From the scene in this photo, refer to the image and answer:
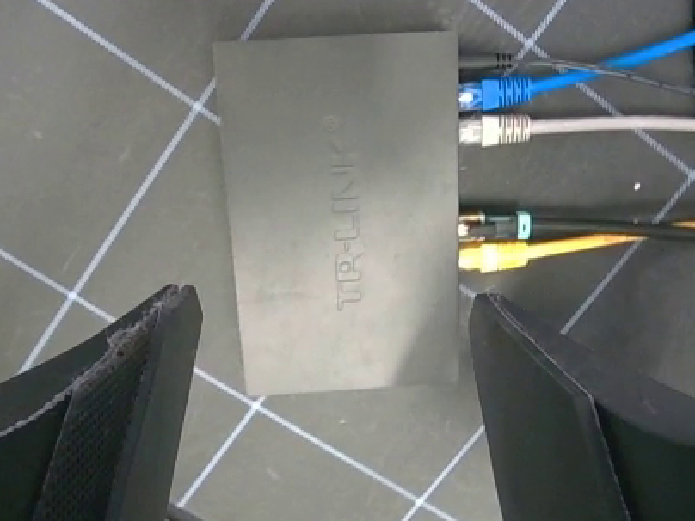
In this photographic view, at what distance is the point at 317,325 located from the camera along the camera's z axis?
304 millimetres

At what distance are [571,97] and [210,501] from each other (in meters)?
0.271

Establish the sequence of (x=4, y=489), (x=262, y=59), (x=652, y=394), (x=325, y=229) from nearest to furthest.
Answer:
(x=4, y=489), (x=652, y=394), (x=262, y=59), (x=325, y=229)

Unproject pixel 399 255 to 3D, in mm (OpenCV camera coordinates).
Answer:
(23, -2, 297)

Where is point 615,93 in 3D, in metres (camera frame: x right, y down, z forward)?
(0.123, -0.077, 0.306)

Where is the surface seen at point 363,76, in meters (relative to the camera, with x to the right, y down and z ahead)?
(0.007, -0.075, 0.273)

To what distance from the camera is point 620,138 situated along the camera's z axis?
313mm

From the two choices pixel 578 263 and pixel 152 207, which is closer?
pixel 152 207

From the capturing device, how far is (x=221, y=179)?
30.7 cm

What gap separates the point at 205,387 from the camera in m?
0.338

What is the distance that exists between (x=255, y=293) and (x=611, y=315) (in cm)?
17.8

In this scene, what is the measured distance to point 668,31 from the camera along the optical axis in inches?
11.77

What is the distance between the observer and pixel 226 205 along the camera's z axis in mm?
311

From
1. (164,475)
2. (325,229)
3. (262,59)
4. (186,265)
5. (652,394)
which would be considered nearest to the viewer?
(652,394)

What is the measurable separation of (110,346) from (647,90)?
10.96 inches

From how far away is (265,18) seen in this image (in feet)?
0.942

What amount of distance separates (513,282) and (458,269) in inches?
1.71

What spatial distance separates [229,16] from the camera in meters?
0.286

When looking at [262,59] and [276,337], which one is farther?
[276,337]

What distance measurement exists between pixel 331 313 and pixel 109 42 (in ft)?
0.501

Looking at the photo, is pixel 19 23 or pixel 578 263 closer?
pixel 19 23

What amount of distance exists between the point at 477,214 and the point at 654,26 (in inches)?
4.57

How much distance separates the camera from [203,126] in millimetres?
299
